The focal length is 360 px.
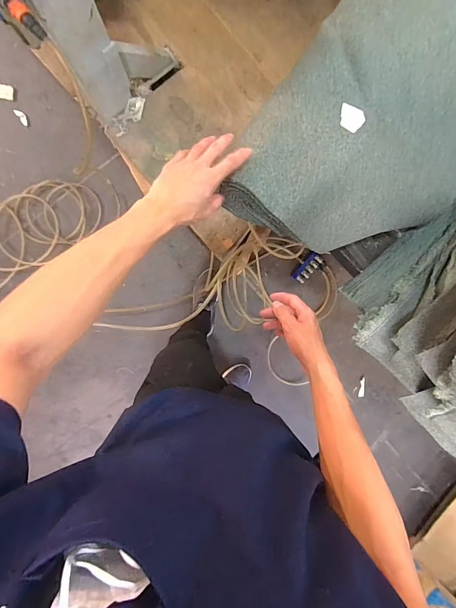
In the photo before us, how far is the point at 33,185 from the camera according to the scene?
4.605ft

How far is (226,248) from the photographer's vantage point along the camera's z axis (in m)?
1.206

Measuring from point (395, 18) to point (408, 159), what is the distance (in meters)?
0.277

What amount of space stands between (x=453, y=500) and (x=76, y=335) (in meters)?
1.729

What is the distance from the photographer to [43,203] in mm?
1407

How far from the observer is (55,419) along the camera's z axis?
136.9 cm

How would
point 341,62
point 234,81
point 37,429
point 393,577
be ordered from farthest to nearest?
point 37,429 > point 234,81 > point 341,62 > point 393,577

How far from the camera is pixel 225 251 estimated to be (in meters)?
1.207

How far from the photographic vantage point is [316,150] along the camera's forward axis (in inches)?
23.13

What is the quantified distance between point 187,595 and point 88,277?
30.4cm

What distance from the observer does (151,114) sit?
3.865 feet

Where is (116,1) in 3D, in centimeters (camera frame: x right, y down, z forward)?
(-36.2, -100.4, 119.3)

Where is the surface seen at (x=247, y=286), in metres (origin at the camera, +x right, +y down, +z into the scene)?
(0.093, -0.073, 1.468)

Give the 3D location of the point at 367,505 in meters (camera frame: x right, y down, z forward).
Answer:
(0.165, 0.234, 0.407)

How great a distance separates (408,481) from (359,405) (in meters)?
0.396

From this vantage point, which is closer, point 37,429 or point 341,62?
point 341,62

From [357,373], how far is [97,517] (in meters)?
1.464

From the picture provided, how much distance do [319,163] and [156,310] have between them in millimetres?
925

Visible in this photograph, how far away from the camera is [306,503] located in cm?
34.6

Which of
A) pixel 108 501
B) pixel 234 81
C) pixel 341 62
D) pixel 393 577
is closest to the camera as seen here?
pixel 108 501

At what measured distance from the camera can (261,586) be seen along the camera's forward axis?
8.79 inches

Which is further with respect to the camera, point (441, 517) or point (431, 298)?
point (441, 517)

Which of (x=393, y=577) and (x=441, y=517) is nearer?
(x=393, y=577)
